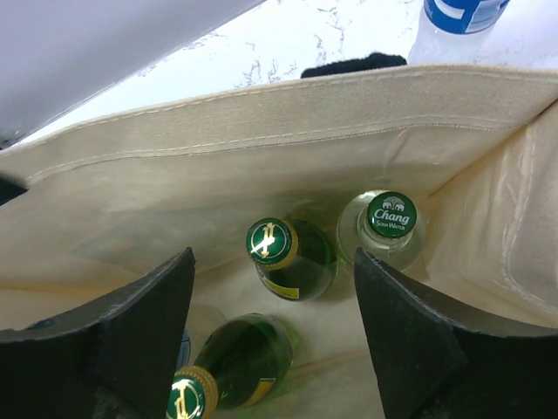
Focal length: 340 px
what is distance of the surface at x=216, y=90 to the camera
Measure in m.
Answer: 0.431 metres.
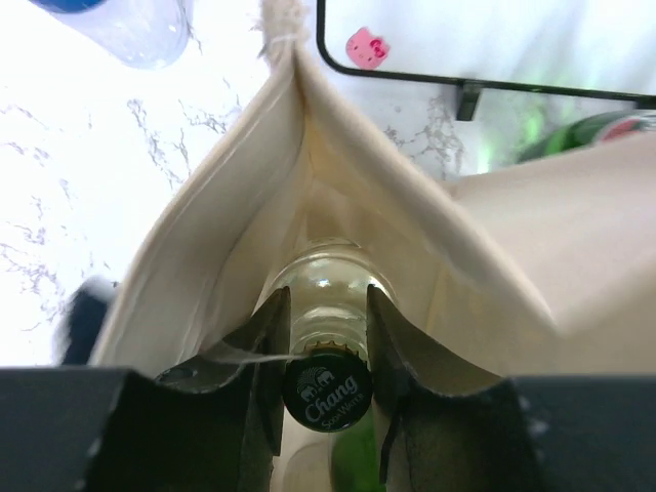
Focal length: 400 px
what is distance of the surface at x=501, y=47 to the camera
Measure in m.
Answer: 0.267 metres.
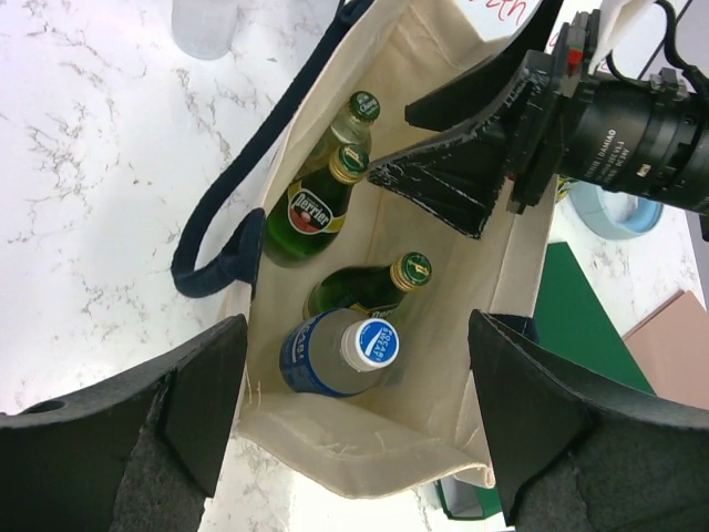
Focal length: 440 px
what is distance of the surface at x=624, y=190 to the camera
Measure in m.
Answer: 0.235 metres.
